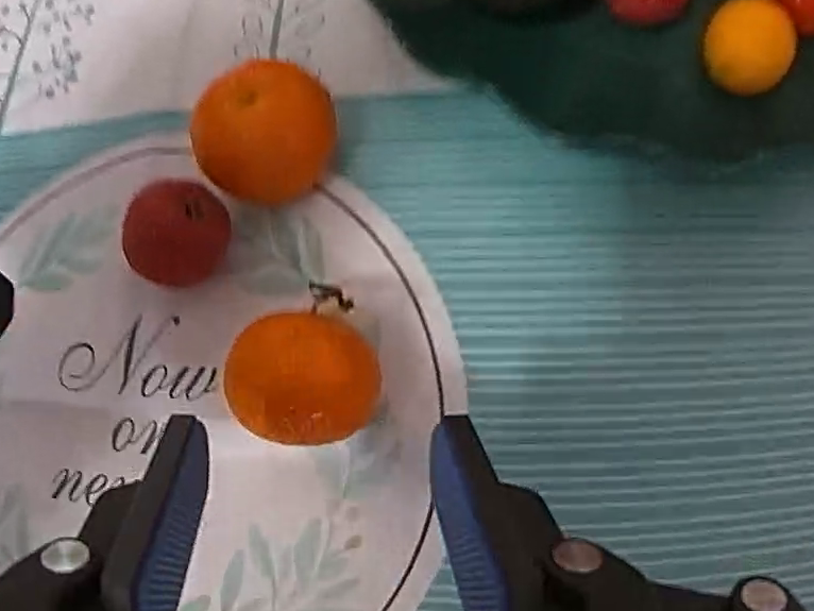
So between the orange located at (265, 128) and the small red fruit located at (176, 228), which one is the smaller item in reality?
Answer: the small red fruit
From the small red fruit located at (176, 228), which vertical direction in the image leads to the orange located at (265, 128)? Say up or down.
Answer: up
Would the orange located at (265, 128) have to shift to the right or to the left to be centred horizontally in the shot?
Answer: right
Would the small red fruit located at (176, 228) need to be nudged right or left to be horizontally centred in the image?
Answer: right
